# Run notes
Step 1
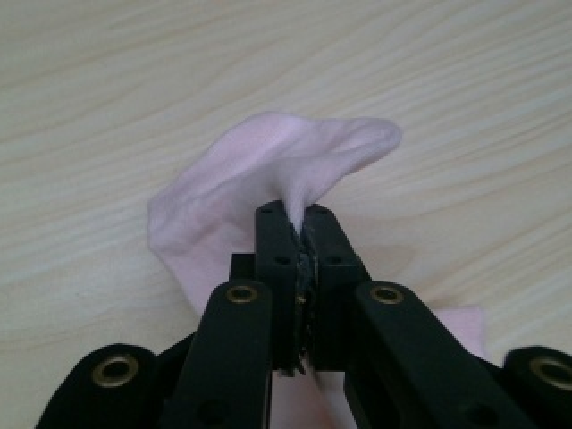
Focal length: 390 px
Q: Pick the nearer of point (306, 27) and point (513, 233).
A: point (513, 233)
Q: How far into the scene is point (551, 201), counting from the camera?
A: approx. 7 inches
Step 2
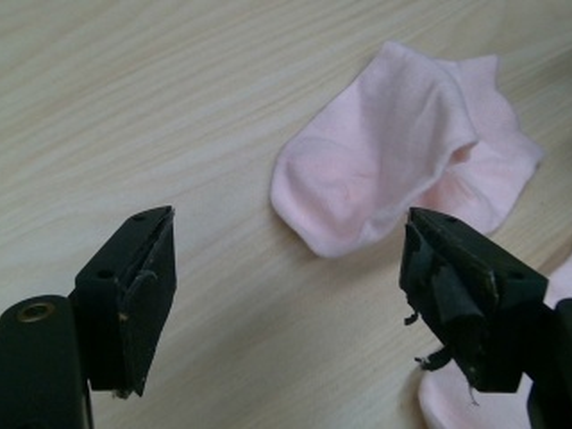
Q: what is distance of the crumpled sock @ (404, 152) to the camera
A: approx. 7 inches
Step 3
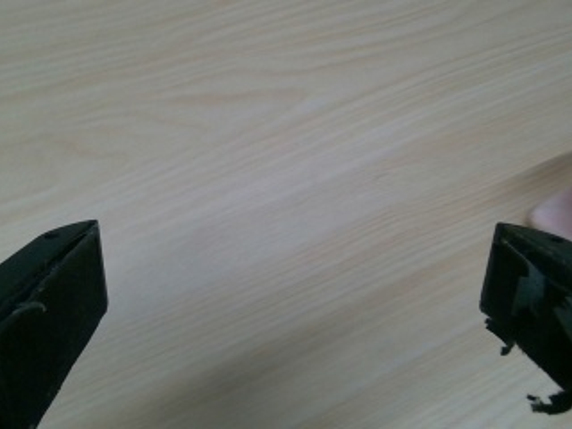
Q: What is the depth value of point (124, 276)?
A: approx. 6 inches
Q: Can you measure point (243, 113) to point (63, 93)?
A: approx. 4 inches
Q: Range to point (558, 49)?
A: approx. 10 inches
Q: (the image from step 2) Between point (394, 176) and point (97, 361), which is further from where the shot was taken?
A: point (394, 176)
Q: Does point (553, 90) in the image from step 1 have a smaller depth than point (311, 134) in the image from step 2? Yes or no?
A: no
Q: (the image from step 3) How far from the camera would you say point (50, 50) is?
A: approx. 8 inches
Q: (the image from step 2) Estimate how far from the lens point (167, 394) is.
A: approx. 5 inches
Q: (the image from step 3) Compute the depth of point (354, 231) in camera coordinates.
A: approx. 7 inches
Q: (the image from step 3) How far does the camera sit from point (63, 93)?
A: approx. 7 inches
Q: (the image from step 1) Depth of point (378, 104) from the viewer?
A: approx. 8 inches
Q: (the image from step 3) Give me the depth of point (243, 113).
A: approx. 7 inches
